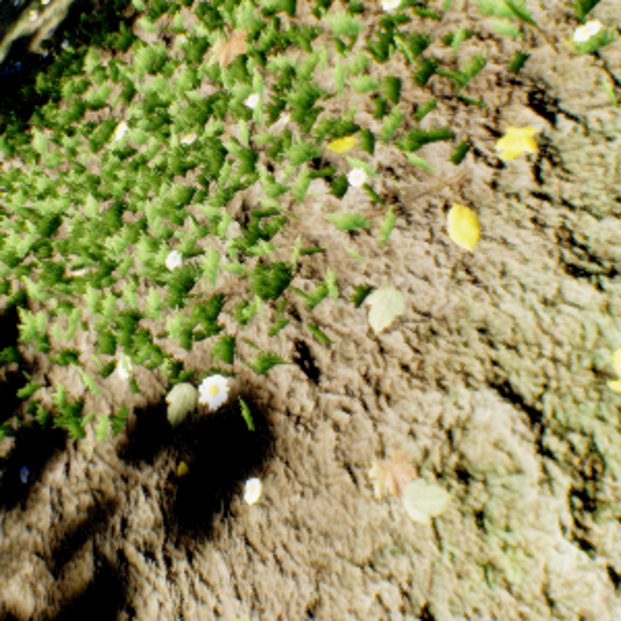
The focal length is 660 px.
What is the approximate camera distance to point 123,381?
7.07 ft

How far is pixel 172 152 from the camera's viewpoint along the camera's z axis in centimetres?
232

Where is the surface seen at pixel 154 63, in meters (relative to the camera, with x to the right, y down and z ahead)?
(-0.67, -1.06, 2.66)

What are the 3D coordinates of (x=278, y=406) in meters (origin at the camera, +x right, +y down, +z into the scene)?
(-0.10, 0.24, 1.78)

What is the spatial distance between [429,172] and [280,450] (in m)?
0.80

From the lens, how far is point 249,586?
1682 mm

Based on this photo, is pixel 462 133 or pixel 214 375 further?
pixel 214 375

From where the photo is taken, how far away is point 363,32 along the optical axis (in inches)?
82.5

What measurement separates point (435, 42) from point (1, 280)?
6.35ft

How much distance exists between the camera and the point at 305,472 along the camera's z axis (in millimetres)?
1682

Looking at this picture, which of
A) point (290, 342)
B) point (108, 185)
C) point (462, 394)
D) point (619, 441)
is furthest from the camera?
point (108, 185)

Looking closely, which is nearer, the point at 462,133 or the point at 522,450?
the point at 522,450

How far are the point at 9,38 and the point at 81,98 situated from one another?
150cm

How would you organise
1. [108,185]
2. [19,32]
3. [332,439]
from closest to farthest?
[332,439] → [108,185] → [19,32]

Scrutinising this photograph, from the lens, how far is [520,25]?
1780mm

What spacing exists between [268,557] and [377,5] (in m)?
1.67

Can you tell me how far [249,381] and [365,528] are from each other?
0.50 m

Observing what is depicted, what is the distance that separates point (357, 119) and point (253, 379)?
820 millimetres

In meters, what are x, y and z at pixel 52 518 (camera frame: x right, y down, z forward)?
(-0.84, 0.66, 2.13)

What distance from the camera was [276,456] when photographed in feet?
5.72

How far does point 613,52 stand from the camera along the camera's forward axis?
5.36 ft

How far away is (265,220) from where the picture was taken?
2.02 m

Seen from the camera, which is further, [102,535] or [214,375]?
[102,535]
